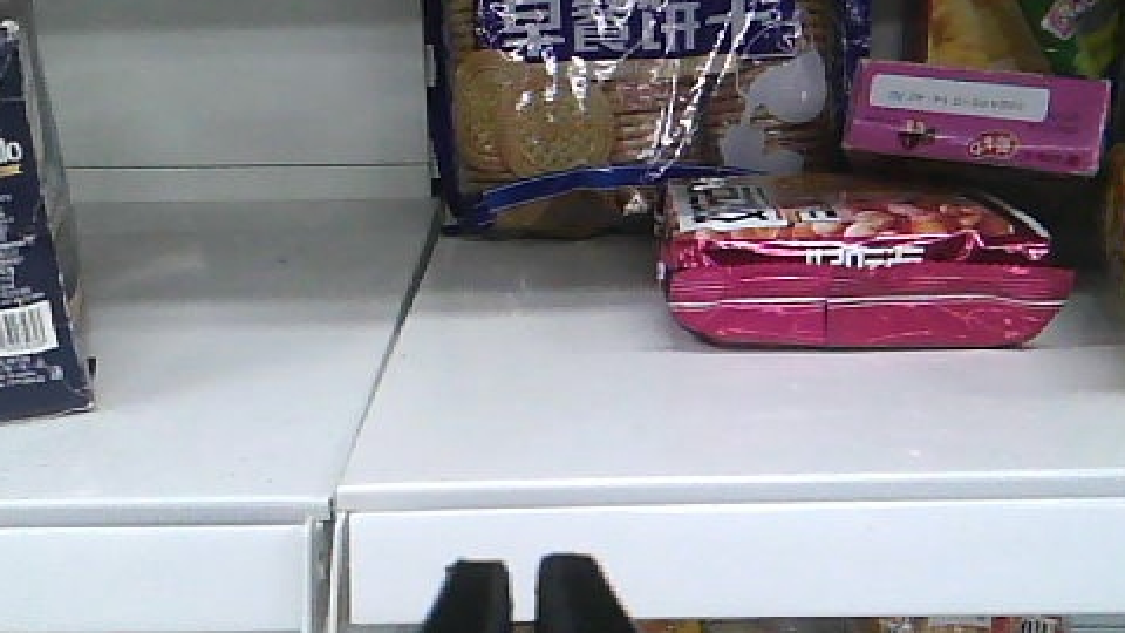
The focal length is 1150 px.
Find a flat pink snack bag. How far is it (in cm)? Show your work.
Location: (856, 261)
Edges: (659, 262), (1051, 262)
Size in pixels = 1051 - 659 = 392 px
Real size ≈ 11.9 cm
Depth = focal length · real size / size in pixels = 1150 · 11.9 / 392 = 34.9 cm
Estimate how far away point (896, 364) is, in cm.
36.8
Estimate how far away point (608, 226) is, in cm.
52.7
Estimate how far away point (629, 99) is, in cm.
50.7
